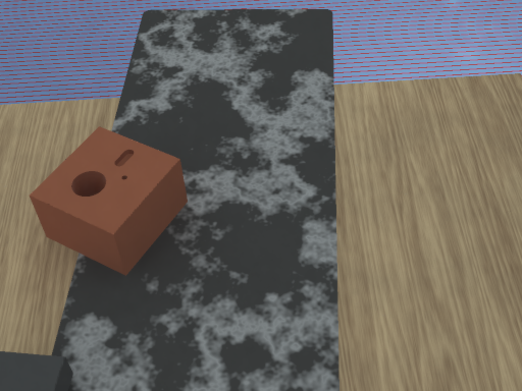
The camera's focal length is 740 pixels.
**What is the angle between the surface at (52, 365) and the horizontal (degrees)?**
0

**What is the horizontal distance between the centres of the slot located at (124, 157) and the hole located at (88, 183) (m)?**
0.045

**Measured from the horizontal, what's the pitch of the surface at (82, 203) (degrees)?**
0

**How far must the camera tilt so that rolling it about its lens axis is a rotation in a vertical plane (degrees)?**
49

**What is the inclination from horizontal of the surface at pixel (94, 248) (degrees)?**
90

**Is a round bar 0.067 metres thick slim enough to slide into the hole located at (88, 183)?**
No

